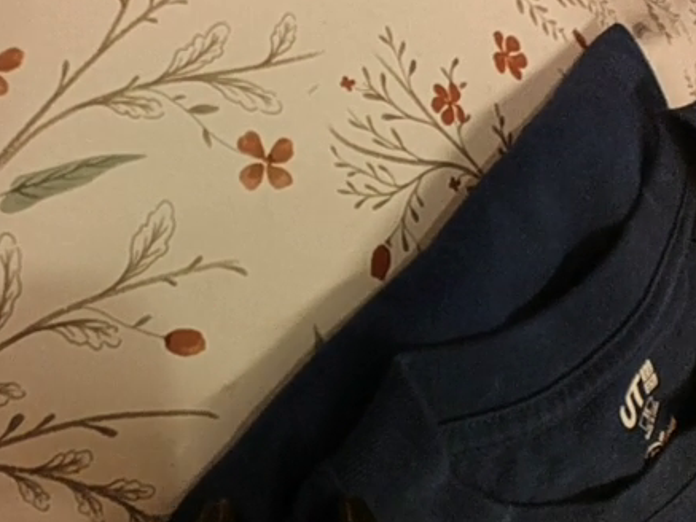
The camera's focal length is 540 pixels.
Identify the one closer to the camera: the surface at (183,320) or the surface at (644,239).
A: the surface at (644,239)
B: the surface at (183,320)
B
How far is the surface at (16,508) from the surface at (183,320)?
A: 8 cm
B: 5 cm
B
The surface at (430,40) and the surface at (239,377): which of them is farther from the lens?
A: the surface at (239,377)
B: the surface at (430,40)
B
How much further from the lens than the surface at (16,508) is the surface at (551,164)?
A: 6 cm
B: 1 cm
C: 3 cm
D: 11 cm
A
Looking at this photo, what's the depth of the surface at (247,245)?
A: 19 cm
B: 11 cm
B
